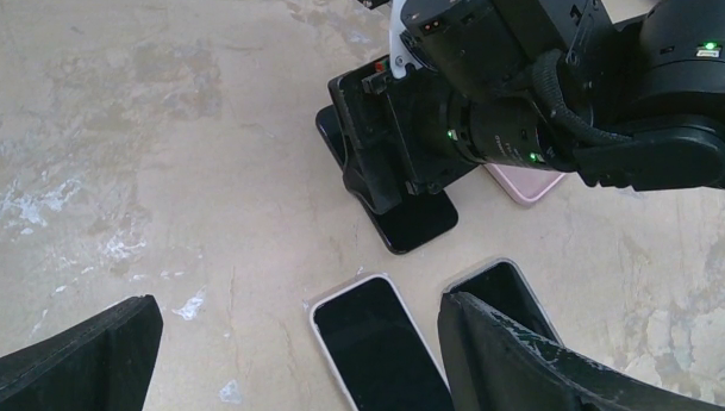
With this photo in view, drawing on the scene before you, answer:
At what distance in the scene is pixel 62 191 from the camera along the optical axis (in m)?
0.38

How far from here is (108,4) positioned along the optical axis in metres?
0.45

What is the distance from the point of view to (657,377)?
45.2cm

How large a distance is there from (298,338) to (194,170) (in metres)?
0.16

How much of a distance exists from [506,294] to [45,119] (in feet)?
1.33

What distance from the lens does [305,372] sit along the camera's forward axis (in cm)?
38.2

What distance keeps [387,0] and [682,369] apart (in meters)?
0.40

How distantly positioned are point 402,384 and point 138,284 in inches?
8.41

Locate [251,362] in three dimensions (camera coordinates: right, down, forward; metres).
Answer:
(-0.083, 0.117, 0.375)

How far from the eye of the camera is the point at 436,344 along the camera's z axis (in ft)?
1.35

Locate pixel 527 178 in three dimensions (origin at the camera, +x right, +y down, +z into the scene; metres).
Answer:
(0.153, -0.025, 0.488)

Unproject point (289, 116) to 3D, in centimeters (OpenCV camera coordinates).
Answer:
(-6.5, -7.9, 45.4)

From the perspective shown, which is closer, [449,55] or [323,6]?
[449,55]

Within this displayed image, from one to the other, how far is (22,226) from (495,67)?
35.2 centimetres

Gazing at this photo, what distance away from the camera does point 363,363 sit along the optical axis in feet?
1.26

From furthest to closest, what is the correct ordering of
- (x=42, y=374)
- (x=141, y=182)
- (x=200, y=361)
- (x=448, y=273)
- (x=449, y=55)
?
(x=448, y=273) > (x=141, y=182) > (x=200, y=361) > (x=449, y=55) > (x=42, y=374)

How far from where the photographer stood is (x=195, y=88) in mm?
442

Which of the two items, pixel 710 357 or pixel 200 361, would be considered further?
pixel 710 357

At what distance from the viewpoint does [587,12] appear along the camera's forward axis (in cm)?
24.1

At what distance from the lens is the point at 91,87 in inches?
16.50

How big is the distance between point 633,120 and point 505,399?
16.6 centimetres

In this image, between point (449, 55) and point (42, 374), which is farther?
point (449, 55)

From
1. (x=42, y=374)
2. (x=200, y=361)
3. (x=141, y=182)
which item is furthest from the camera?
(x=141, y=182)
